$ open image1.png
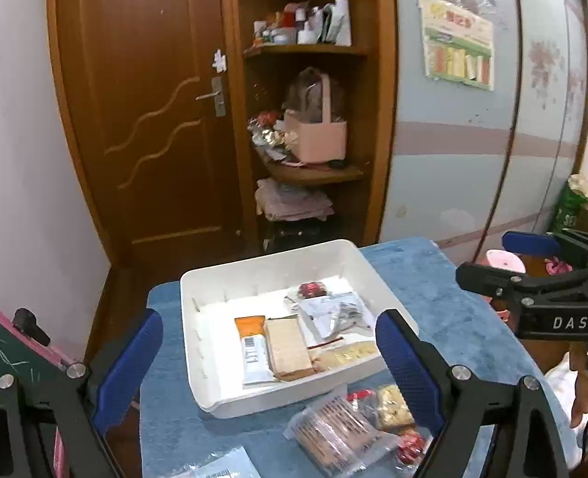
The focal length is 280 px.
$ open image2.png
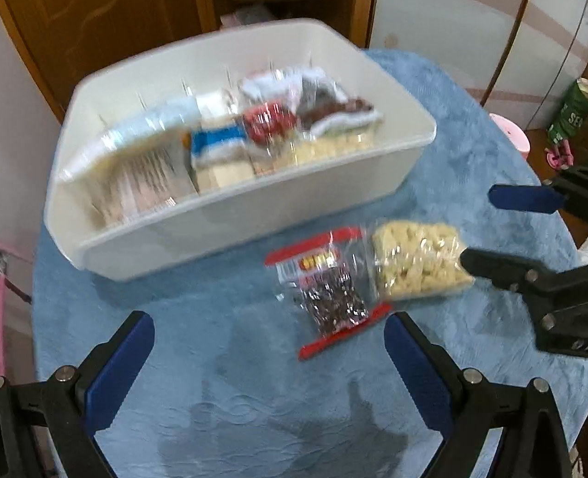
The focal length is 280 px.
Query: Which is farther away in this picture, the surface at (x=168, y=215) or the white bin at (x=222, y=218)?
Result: Probably the white bin at (x=222, y=218).
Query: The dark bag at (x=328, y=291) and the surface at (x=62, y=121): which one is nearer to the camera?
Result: the dark bag at (x=328, y=291)
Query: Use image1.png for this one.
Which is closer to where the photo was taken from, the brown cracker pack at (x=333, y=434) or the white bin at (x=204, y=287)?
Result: The brown cracker pack sits closer.
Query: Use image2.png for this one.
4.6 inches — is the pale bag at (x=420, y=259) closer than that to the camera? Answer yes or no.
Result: no
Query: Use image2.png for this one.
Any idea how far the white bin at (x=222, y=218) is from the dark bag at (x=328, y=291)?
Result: Just about 3.8 inches.
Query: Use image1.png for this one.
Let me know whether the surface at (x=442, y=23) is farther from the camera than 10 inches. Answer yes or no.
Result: yes
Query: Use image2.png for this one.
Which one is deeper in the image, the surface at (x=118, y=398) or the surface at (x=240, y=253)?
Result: The surface at (x=240, y=253) is more distant.
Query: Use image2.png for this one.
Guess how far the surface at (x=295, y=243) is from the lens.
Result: It's 9.3 inches away.
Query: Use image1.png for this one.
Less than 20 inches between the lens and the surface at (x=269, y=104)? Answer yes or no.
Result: no
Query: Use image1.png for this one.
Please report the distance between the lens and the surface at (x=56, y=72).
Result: Close to 29.6 inches.
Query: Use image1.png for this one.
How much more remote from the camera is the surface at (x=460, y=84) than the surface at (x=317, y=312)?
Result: About 11.5 inches further away.
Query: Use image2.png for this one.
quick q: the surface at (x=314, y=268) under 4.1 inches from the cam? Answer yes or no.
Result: no
